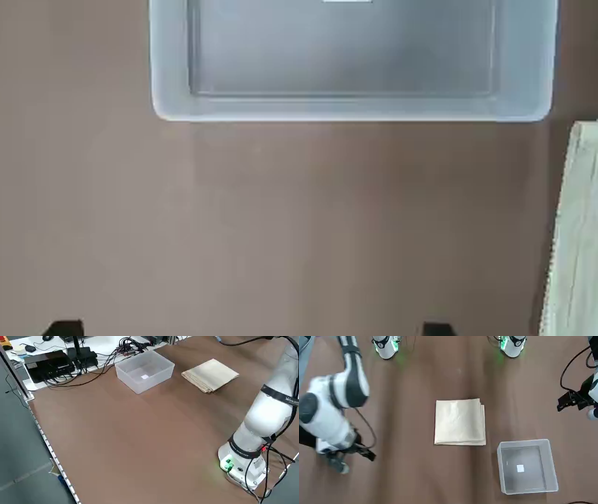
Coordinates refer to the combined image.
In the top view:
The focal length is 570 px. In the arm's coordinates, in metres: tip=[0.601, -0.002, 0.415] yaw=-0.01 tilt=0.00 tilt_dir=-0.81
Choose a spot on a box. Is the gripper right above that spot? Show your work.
Box: pixel (349, 105)
Going straight down, the gripper lands at: (284, 143)
Error right in the image ≈ 0.060 m
Error up in the image ≈ 0.041 m
Image right, in the arm's axes = (cos(yaw), sin(yaw)) = (cos(-0.01), sin(-0.01)) = (1.000, -0.010)
Image up, in the arm's axes = (-sin(yaw), cos(yaw)) = (0.010, 1.000)
Move = error right * image right + error up * image up = 0.060 * (1.000, -0.010) + 0.041 * (0.010, 1.000) = (0.060, 0.040) m
New position = tip + move = (0.601, -0.002) + (0.060, 0.040) = (0.661, 0.038) m
Distance to move = sqrt(0.060^2 + 0.040^2) = 0.072 m
Lined up (within 0.02 m)? 0.072 >= 0.02, so no
